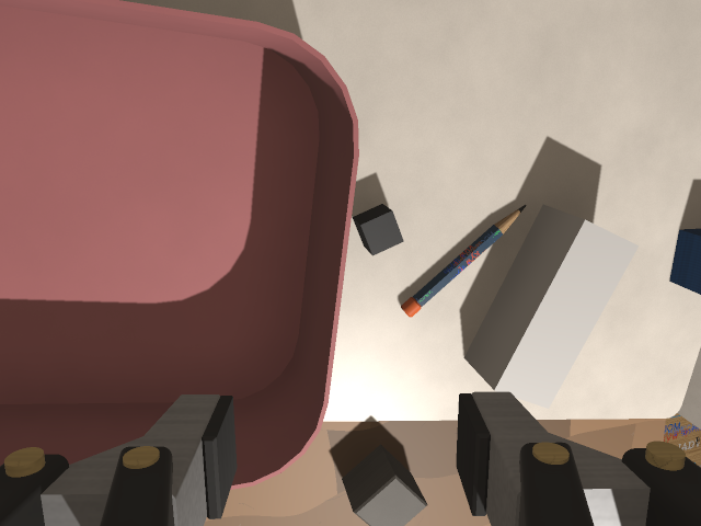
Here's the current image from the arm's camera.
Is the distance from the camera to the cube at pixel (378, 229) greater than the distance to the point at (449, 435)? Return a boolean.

False

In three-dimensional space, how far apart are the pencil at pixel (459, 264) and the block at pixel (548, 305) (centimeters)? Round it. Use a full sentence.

The segment joining the pencil at pixel (459, 264) and the block at pixel (548, 305) has a length of 6 cm.

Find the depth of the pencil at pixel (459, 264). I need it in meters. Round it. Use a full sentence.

The estimated depth of the pencil at pixel (459, 264) from the camera is 0.36 m.

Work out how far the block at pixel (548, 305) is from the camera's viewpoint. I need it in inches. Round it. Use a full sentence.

The camera is separated from the block at pixel (548, 305) by 14 in.

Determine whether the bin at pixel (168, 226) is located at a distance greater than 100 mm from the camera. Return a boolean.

True

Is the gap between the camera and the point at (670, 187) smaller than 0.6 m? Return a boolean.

True

